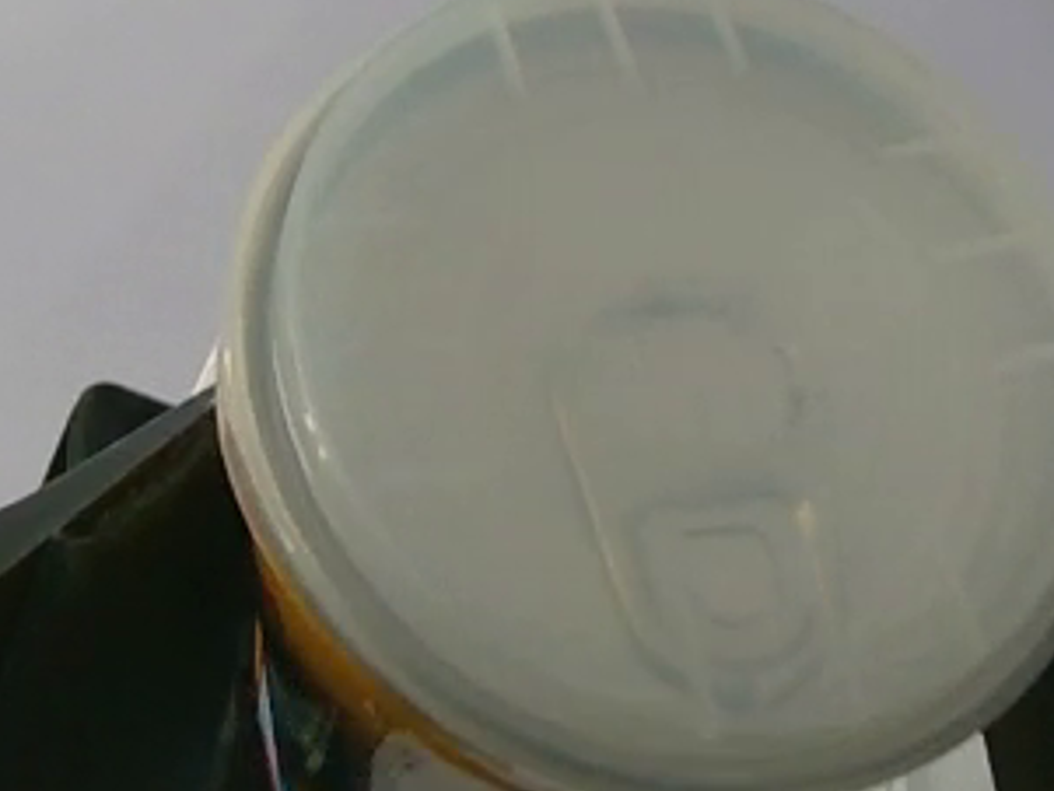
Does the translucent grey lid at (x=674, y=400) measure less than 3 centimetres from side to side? no
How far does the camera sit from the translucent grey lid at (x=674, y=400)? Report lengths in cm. The camera is 9.2 centimetres from the translucent grey lid at (x=674, y=400).
